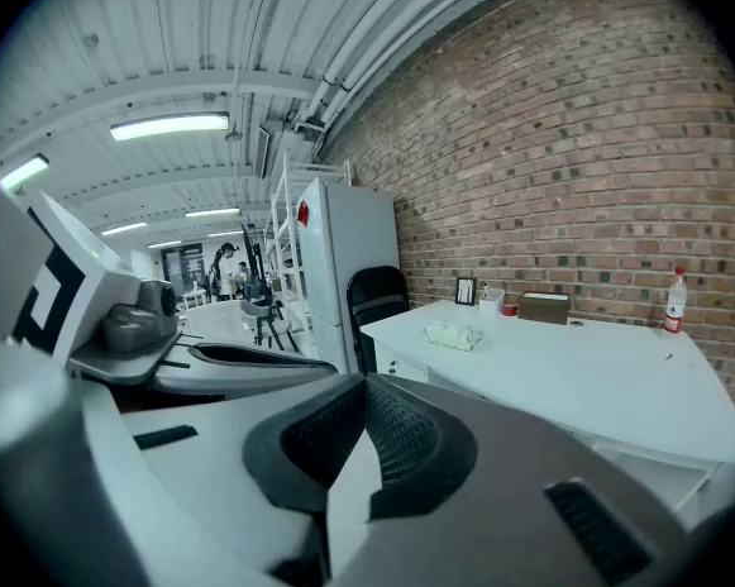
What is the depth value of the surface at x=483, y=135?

I'd estimate 67.6 cm.

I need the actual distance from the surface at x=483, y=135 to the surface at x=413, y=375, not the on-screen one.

My estimate is 115.1 cm.

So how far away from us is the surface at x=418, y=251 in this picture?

I'd say 123.8 cm.

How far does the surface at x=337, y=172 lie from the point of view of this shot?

166.2 cm.

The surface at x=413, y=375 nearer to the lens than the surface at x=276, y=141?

yes

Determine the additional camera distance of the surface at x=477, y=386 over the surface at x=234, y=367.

Something like 30.0 cm.

